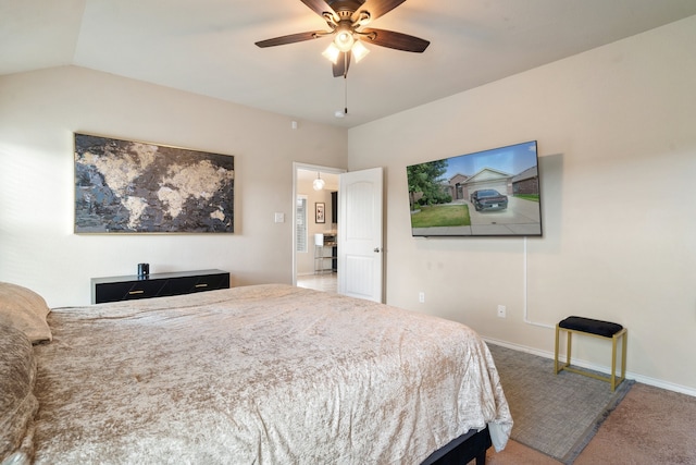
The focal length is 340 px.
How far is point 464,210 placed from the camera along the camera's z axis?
356cm

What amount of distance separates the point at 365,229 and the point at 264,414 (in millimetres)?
3841

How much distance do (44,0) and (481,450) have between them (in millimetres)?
3420

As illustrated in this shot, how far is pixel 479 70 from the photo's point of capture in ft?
10.5

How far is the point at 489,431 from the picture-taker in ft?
5.41

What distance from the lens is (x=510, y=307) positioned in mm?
3389

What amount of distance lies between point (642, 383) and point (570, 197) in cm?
154

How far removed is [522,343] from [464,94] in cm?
266

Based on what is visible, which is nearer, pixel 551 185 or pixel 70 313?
pixel 70 313

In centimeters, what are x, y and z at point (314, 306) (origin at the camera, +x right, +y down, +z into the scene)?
(-20, 45, 205)

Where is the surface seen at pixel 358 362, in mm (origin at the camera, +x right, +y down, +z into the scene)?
(37, 462, 1213)

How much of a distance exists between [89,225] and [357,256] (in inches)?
120

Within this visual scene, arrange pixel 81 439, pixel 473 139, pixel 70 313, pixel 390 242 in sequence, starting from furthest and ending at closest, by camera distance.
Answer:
pixel 390 242 > pixel 473 139 > pixel 70 313 > pixel 81 439

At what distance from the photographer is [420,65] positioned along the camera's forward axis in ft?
10.1

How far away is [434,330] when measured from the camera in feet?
5.15

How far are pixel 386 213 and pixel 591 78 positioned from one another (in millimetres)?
2557

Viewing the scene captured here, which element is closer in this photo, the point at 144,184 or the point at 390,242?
the point at 144,184

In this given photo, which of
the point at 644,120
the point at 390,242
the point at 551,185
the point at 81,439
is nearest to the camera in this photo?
the point at 81,439

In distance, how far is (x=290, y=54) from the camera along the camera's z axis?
2865 mm

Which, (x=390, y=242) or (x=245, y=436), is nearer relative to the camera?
(x=245, y=436)

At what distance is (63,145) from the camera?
2994 millimetres

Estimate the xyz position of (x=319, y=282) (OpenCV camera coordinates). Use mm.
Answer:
(-616, 1070, 7262)

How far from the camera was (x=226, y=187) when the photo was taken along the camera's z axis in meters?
3.92
